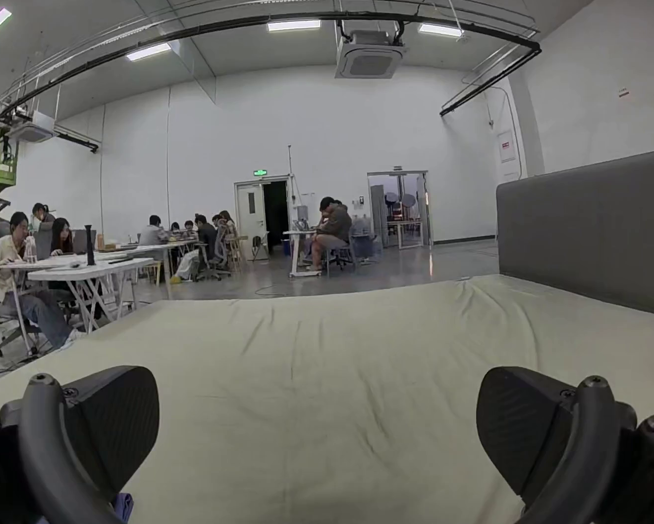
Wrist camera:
| the point at [352, 306] camera range | 1.20 m |
| the point at [178, 32] camera range | 2.70 m |
| the point at [434, 60] camera range | 6.24 m |
| the point at [274, 302] camera range | 1.34 m |
